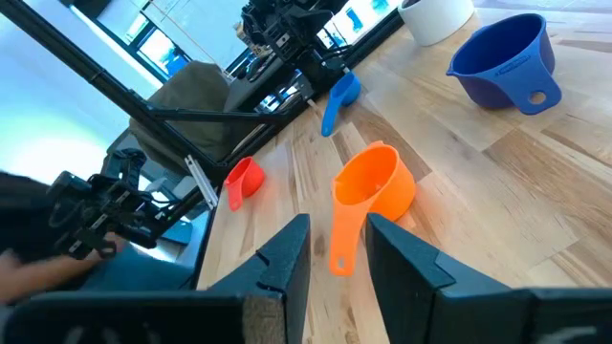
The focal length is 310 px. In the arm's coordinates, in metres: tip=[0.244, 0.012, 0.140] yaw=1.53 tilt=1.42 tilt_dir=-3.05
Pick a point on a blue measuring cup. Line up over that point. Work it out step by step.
Blue measuring cup: pixel (514, 43)
Spot straight below the gripper: below the picture
Error right in the picture: about 0.163 m
Error up in the picture: about 0.253 m
Picture right, in the arm's axes = (cos(yaw), sin(yaw)) = (cos(1.53), sin(1.53)) = (0.041, 0.999)
Picture up, in the arm's axes = (-sin(yaw), cos(yaw)) = (-0.999, 0.041)
Move = error right * picture right + error up * picture up = 0.163 * (0.041, 0.999) + 0.253 * (-0.999, 0.041) = (-0.246, 0.173) m
New position = tip + move = (0.244, 0.012) + (-0.246, 0.173) = (-0.002, 0.185) m
Distance to move = sqrt((-0.246)^2 + 0.173^2) = 0.301 m
Lined up to begin with (within 0.02 m)? 0.301 >= 0.02, so no
